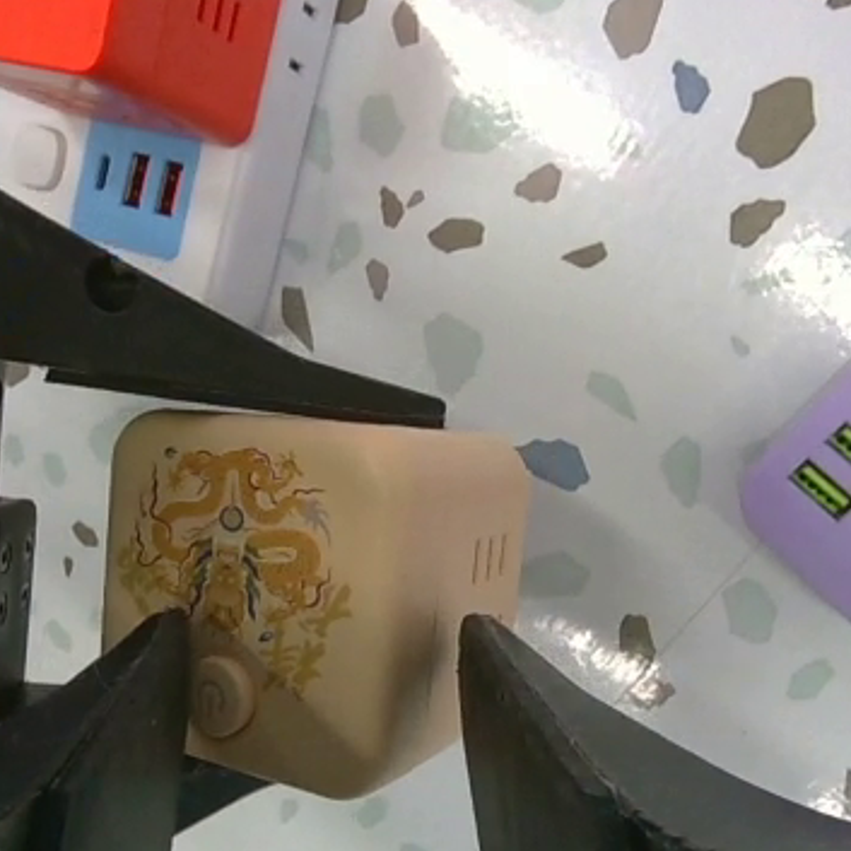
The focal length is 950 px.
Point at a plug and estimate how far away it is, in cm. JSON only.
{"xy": [341, 558], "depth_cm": 13.7}
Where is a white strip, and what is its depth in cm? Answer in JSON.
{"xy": [271, 148], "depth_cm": 23.0}
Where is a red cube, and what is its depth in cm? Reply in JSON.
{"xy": [87, 13], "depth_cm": 16.7}
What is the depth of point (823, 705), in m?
0.215
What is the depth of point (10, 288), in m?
0.118
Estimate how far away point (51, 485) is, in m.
0.293
